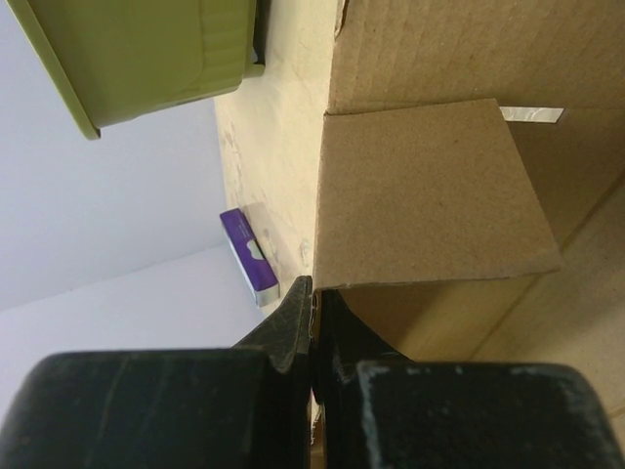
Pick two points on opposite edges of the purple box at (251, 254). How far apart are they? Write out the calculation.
Actual size ≈ 4.0 cm
Edge pixels: (238, 261), (260, 251)
Size in pixels = √((260 - 238)² + (261 - 251)²) = 24 px
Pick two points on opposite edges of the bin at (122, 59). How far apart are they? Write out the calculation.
Actual size ≈ 17.4 cm
Edge pixels: (47, 69), (262, 69)
Size in pixels = 262 - 47 = 215 px
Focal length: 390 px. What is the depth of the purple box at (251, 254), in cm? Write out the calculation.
Depth = focal length × actual size / size in pixels = 390 × 4.0 / 24 = 65.0 cm
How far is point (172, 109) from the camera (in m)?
0.627
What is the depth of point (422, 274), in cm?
8.7
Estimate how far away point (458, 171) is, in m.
0.099
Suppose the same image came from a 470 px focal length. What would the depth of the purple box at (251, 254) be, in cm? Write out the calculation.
Depth = focal length × actual size / size in pixels = 470 × 4.0 / 24 = 78.3 cm
